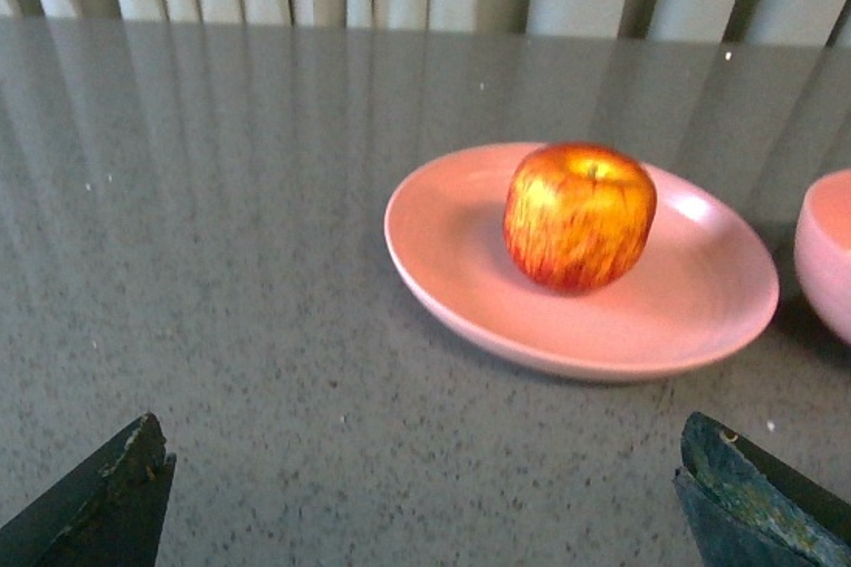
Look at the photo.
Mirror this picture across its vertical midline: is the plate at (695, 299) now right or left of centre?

Left

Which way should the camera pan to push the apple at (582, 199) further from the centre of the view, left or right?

Left

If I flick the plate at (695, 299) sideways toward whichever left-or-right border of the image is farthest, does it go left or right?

Left

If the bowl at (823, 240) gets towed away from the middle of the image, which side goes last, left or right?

Left

